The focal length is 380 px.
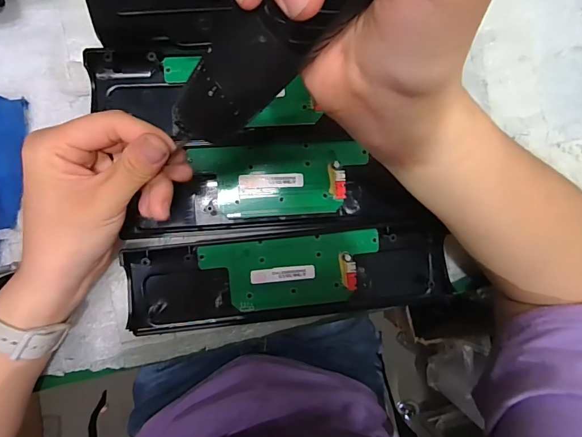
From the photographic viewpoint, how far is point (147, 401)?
44.9 centimetres

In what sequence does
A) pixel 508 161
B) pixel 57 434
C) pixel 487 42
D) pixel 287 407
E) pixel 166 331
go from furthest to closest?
pixel 57 434, pixel 287 407, pixel 487 42, pixel 166 331, pixel 508 161

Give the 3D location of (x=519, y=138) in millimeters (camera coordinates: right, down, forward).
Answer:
(184, -65, 324)

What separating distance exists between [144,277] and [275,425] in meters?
0.208

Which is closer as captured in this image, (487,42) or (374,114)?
(374,114)

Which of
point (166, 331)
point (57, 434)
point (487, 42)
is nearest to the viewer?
point (166, 331)

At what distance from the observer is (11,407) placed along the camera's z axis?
0.242 m

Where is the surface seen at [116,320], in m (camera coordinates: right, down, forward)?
(-0.134, 0.078, 0.285)

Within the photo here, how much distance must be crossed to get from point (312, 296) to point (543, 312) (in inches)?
5.95

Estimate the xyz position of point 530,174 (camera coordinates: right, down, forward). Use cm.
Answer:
(12.5, -2.3, 20.9)

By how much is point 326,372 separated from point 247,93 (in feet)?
1.302

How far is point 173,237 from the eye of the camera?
29.2 centimetres

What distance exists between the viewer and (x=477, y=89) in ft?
1.059

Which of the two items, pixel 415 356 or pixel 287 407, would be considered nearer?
pixel 287 407

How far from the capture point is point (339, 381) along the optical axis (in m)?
0.447

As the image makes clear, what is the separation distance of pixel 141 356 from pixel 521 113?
36.4 centimetres

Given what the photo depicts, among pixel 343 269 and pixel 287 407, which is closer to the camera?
pixel 343 269

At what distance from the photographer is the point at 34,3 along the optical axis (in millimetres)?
275

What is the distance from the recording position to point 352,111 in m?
0.158

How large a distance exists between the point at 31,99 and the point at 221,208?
0.530 ft

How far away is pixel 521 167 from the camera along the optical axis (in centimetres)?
20.6

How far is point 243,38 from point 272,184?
0.512 feet

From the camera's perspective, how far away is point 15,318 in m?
0.211
